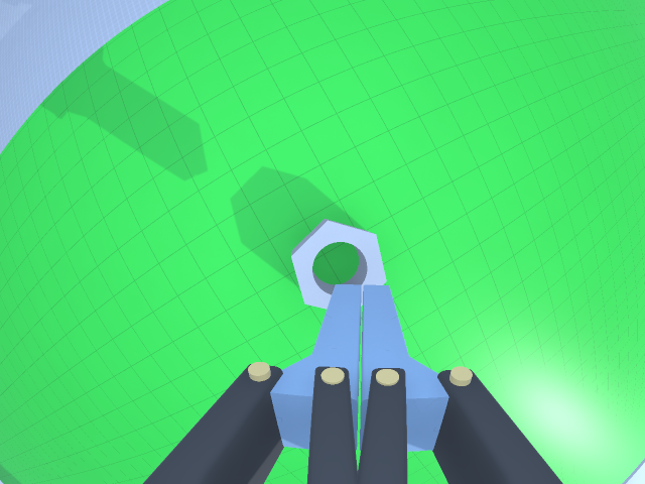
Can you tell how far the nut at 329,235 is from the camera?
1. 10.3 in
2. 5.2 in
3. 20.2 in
2. 5.2 in
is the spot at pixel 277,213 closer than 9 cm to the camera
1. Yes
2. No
2. No
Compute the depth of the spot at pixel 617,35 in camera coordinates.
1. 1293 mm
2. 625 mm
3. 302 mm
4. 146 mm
4. 146 mm
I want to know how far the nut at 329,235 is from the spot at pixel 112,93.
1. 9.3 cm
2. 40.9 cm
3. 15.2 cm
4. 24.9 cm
3. 15.2 cm
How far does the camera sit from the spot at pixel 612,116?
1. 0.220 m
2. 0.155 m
2. 0.155 m
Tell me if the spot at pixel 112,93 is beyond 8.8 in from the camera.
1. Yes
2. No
2. No
